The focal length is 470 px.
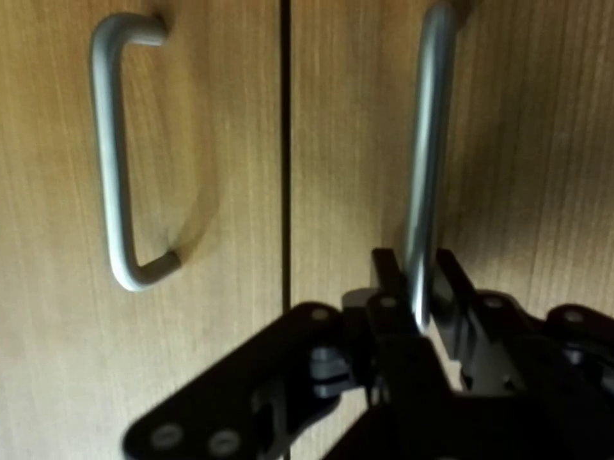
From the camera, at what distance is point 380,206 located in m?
0.177

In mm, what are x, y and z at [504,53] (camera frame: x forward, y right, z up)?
(152, 65, 58)

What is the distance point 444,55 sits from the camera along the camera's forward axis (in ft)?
0.442

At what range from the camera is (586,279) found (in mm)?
162

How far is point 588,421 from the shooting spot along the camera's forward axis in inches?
2.92

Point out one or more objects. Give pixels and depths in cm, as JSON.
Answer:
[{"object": "door", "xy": [590, 160], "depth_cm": 15.2}, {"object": "handle", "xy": [429, 127], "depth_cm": 14.0}]

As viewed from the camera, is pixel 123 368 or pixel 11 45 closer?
pixel 11 45

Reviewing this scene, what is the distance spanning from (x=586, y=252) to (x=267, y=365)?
0.407 ft

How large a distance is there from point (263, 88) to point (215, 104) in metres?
0.021

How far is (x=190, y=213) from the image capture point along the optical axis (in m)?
0.201

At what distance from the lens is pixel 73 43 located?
196 millimetres

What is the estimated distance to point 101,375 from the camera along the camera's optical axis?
24.0 centimetres

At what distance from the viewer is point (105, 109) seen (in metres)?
0.157

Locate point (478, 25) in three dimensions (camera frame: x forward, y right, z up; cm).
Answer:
(15.3, 5.7, 6.8)

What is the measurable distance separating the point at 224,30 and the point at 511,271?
0.139 metres

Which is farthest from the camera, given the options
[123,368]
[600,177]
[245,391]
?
[123,368]

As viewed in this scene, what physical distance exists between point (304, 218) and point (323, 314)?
7.4 cm

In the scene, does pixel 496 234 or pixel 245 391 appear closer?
pixel 245 391
